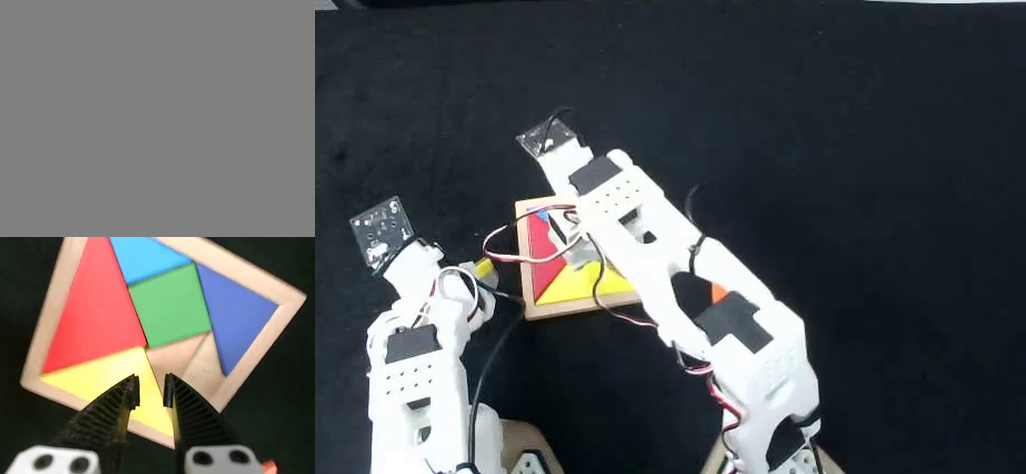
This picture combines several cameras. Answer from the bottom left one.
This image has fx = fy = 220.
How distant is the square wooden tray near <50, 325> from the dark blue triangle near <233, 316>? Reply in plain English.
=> 101 mm or so.
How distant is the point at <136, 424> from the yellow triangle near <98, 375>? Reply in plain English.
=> 42 mm or so.
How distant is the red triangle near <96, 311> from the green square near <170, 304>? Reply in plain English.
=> 40 mm or so.
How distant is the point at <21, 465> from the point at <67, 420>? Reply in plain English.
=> 91 mm or so.
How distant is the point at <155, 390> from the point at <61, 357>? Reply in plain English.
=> 60 mm or so.
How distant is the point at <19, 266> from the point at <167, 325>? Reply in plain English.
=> 86 mm or so.
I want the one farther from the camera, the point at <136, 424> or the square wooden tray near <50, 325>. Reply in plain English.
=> The point at <136, 424> is the more distant one.
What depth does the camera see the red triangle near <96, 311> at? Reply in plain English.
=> Approximately 121 mm.
